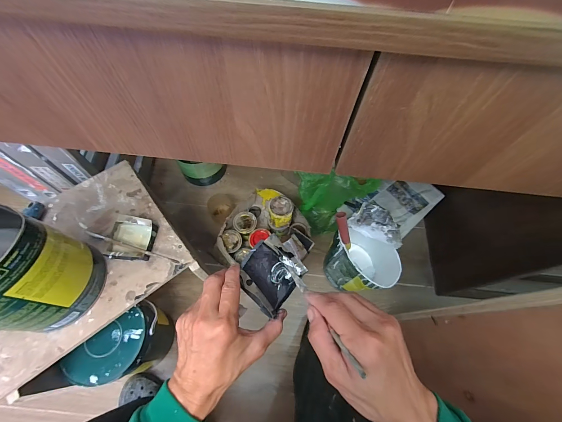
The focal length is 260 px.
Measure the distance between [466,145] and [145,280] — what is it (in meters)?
0.527

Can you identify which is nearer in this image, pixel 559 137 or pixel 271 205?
pixel 559 137

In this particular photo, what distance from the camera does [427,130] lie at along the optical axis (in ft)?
0.734

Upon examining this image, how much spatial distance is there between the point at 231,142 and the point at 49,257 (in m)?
0.310

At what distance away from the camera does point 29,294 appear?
34.4 centimetres

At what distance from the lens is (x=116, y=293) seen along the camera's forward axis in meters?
0.474

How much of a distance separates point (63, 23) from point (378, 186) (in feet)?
2.639

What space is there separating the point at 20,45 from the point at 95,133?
0.305 feet

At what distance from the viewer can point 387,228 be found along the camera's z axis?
1.962 ft

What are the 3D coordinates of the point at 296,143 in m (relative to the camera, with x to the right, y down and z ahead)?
(0.016, -0.067, 0.257)

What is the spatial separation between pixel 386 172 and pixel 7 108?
38.2 centimetres

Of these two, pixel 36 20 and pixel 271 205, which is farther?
pixel 271 205

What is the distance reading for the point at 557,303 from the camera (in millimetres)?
313

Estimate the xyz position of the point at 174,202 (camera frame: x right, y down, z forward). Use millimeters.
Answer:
(-376, -29, 912)

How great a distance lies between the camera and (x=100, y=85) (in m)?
0.213

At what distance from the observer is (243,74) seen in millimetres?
193

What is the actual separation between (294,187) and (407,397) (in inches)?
29.66

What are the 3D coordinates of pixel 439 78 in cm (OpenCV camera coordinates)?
(11.1, -9.3, 18.1)

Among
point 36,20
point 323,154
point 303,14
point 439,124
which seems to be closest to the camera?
point 303,14

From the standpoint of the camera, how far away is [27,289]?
338mm

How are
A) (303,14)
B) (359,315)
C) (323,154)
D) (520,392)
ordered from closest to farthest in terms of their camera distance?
(303,14) < (359,315) < (323,154) < (520,392)

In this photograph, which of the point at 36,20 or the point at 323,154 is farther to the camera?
the point at 323,154

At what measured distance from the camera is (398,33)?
0.481ft
